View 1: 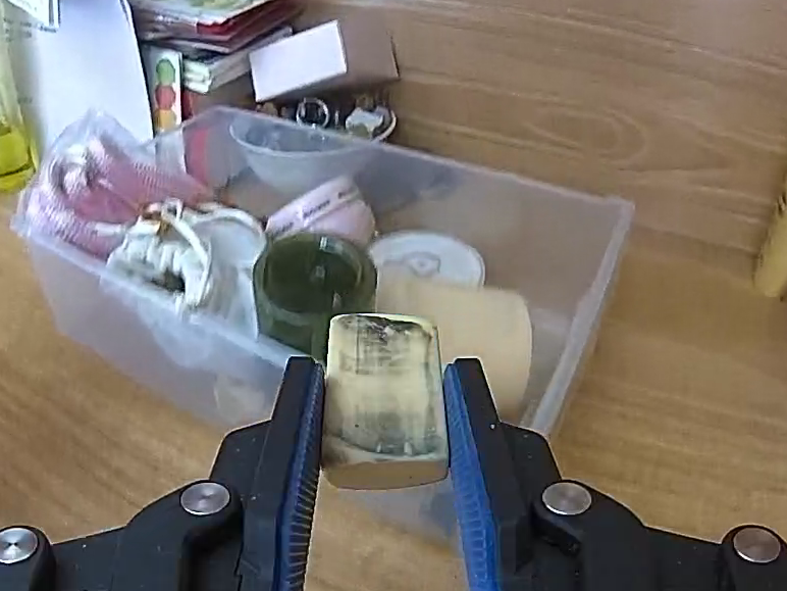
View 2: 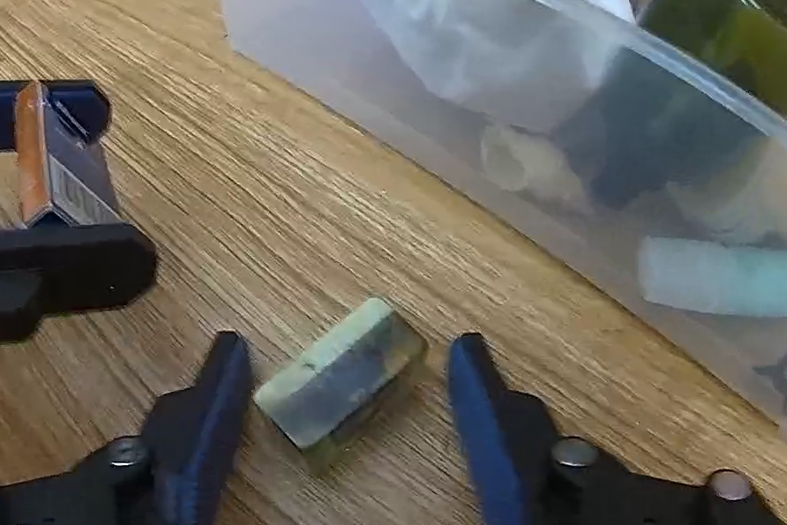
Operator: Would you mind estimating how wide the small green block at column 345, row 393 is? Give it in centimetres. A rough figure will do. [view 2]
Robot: The small green block at column 345, row 393 is approximately 2 cm in width.
